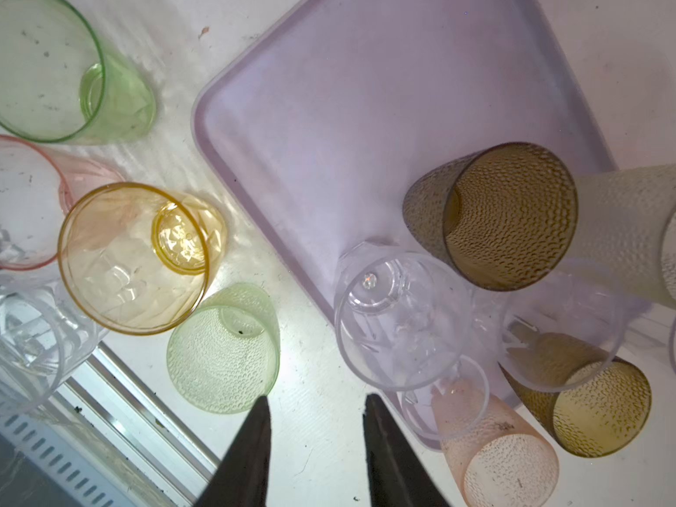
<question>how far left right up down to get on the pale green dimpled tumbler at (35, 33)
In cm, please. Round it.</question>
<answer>Shift 17 cm left and 12 cm up.</answer>
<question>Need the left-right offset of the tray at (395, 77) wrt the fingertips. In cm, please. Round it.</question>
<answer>Maybe 6 cm right.</answer>
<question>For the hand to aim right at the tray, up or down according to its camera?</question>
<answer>I'd say up.</answer>
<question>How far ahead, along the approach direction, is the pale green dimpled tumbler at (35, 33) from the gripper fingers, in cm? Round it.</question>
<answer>The pale green dimpled tumbler at (35, 33) is 15 cm ahead.</answer>
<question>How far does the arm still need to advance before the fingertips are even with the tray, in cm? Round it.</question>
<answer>21 cm ahead.</answer>
